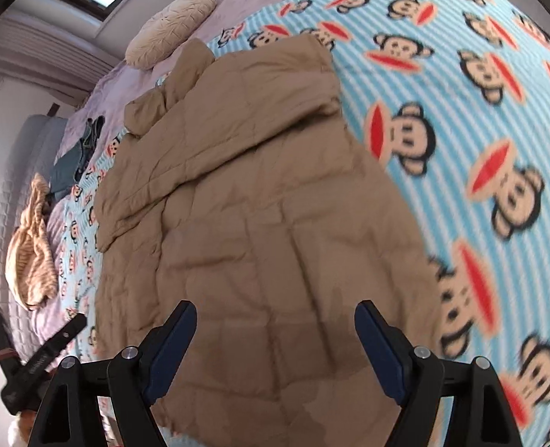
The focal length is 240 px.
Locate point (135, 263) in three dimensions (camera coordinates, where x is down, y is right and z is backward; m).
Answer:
(0.058, -0.213, -0.313)

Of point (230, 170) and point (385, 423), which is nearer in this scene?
point (385, 423)

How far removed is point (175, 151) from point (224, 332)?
23.8 cm

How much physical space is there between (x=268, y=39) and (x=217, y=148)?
9.89 inches

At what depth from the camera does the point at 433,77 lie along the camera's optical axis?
0.568 feet

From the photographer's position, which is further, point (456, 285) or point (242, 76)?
point (242, 76)

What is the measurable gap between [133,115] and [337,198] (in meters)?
0.426

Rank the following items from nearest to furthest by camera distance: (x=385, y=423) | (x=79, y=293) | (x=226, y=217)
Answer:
(x=385, y=423) → (x=226, y=217) → (x=79, y=293)

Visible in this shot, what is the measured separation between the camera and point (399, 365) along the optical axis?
6.2 cm

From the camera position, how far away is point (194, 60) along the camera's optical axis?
0.314m

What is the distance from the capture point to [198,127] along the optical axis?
0.923 feet

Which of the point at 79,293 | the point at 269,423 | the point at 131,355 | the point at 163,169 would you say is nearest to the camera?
the point at 131,355

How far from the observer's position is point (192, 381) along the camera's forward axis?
199 mm

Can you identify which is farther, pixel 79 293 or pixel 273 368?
pixel 79 293

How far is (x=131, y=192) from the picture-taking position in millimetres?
342

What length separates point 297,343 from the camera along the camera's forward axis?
168 millimetres

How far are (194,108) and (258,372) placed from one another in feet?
1.093

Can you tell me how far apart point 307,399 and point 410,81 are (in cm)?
31.8

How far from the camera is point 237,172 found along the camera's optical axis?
245mm

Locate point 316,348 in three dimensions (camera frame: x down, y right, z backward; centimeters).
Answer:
(9.4, 3.2, -16.0)

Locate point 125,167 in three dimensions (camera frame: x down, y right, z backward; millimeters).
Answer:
(-115, -288, -388)

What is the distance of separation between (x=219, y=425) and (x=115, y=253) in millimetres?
353

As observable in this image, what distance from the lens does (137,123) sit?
1.235 feet
